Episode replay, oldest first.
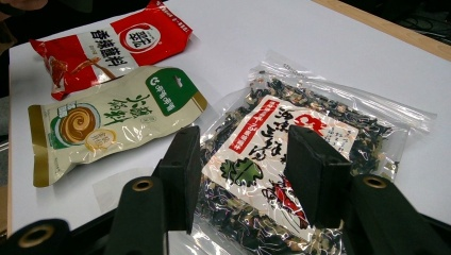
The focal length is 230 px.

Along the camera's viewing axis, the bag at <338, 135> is 8.5 inches out.
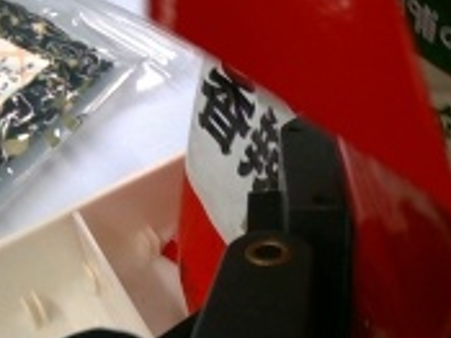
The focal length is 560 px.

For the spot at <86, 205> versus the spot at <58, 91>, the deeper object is the spot at <58, 91>.
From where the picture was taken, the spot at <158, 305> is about 9.3 inches away.
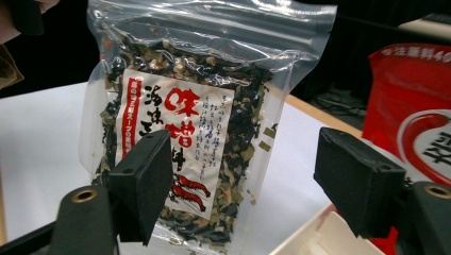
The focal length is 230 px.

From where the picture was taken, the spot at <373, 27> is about 37.8 inches away.
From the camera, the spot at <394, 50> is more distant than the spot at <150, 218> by 4.3 inches.
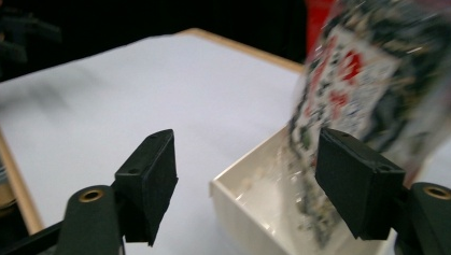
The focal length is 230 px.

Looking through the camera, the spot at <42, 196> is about 11.5 inches away.
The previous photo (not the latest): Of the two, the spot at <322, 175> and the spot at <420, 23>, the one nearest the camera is the spot at <322, 175>.
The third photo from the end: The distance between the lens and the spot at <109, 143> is 11.4 inches.
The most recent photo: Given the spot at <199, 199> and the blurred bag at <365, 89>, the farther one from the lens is the spot at <199, 199>.
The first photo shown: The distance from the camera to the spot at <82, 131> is 9.5 inches.
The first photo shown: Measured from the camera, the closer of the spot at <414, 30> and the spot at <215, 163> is the spot at <215, 163>.
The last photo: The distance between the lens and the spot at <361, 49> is 6.7 inches.
